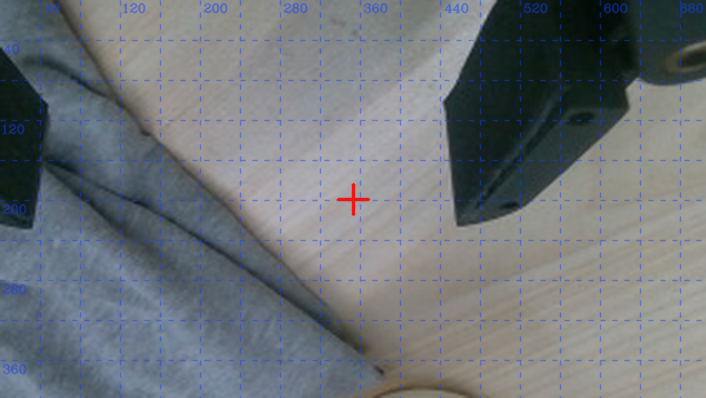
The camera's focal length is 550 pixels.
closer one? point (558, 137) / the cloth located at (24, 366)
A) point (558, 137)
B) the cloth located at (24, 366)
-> A
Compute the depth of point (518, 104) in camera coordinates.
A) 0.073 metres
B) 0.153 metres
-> A
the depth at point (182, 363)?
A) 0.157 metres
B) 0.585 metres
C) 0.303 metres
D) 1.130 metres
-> A
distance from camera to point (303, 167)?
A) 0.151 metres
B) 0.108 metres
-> A
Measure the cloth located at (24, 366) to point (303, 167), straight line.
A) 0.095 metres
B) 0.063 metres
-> A
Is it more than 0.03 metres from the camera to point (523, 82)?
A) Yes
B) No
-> A
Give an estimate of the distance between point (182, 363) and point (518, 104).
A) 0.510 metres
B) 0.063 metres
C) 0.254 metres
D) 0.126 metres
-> D
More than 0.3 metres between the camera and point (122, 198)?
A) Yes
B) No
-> B
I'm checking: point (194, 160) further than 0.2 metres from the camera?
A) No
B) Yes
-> A
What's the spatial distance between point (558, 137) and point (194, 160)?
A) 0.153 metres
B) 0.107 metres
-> B
